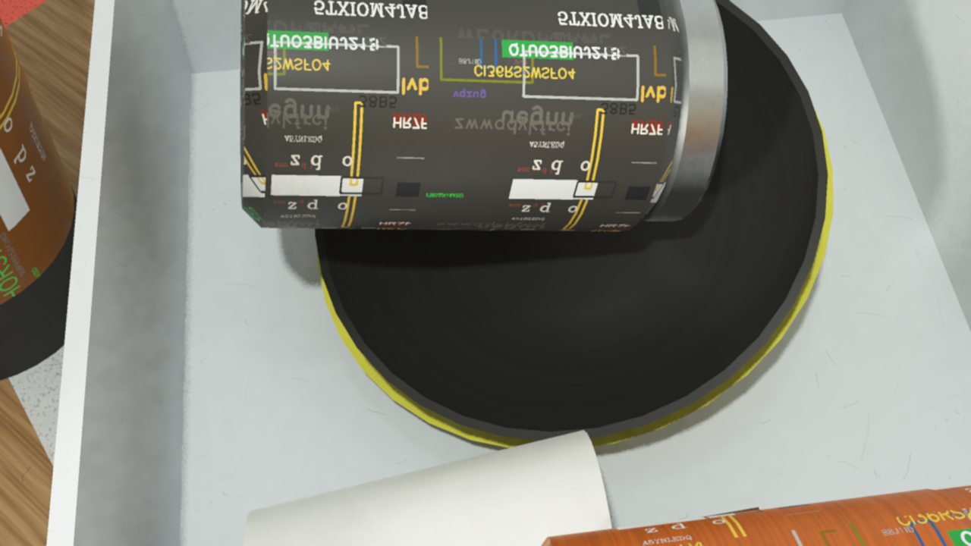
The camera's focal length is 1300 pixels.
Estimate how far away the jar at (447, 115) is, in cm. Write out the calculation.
Real span ≈ 14.5 cm
Edges: (240, 115), (724, 115)
Apparent span = 724 − 240 = 484 px
Depth = focal length × real span ÷ apparent span = 1300 × 14.5 ÷ 484 = 38.9 cm
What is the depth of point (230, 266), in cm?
49.9
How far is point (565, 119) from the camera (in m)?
0.38
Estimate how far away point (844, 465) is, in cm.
44.5
